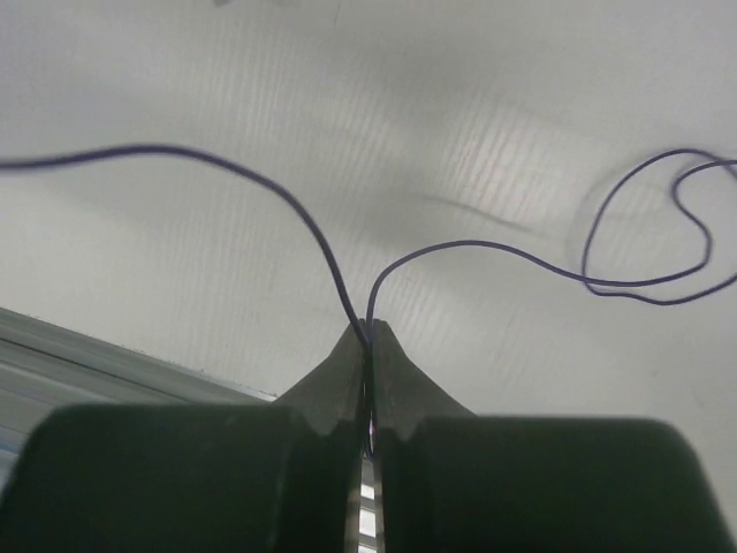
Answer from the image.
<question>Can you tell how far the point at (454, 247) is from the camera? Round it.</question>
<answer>0.23 metres</answer>
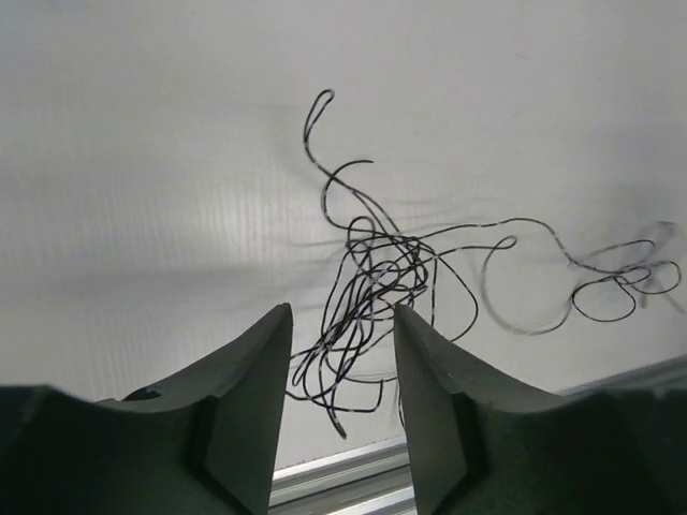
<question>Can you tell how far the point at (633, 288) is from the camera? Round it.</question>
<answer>0.37 metres</answer>
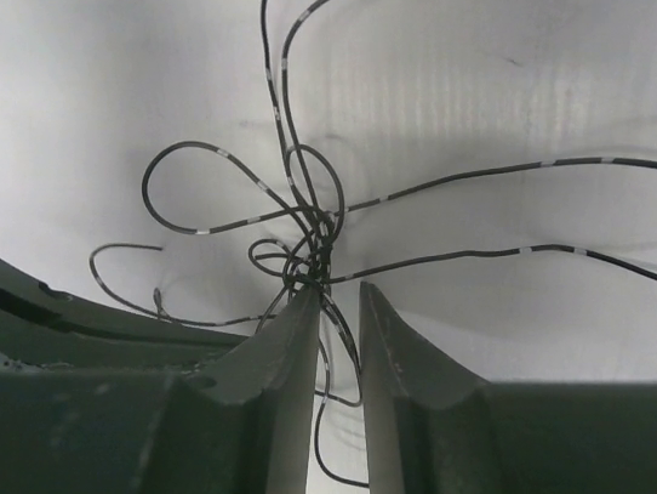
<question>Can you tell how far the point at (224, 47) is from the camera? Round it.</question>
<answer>0.16 metres</answer>
